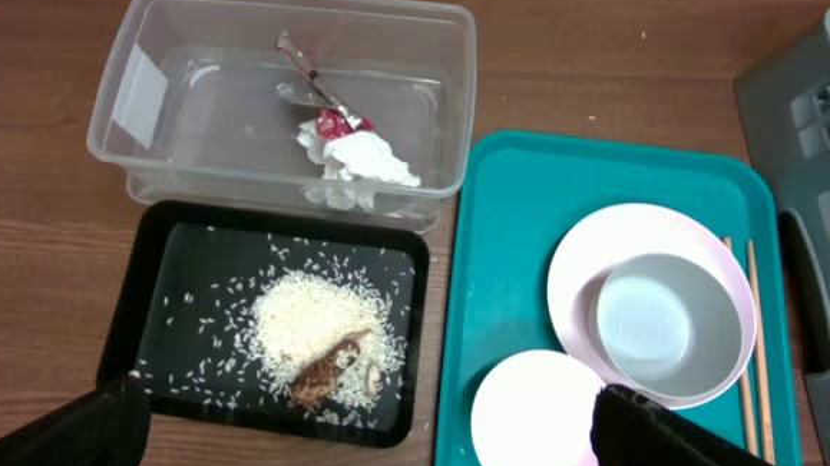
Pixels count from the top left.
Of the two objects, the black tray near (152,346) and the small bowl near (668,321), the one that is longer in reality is the black tray.
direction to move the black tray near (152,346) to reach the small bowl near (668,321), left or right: right
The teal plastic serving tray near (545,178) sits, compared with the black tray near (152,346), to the right in the photo.
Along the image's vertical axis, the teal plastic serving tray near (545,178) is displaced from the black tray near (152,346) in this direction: up.
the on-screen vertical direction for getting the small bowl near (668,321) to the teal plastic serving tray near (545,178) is up
